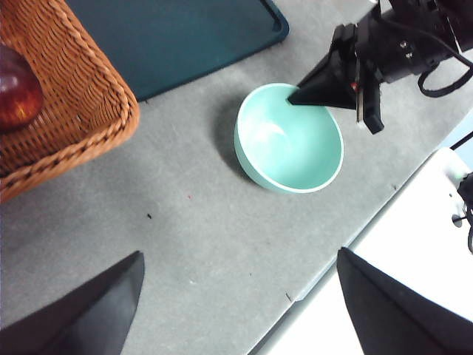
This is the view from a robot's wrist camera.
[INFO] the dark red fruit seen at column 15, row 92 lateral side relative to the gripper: Left
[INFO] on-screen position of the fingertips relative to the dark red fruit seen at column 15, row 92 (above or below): Below
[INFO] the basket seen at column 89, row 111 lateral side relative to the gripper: Left
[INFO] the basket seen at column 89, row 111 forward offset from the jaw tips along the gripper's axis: 19.5 centimeters
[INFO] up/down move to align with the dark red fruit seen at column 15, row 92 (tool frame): Up: 4.4 centimeters
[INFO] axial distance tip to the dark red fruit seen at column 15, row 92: 14.5 centimeters
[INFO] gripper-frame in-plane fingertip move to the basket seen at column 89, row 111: Left: 13.6 centimeters, then up: 2.2 centimeters
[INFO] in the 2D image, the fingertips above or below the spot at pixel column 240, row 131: Below
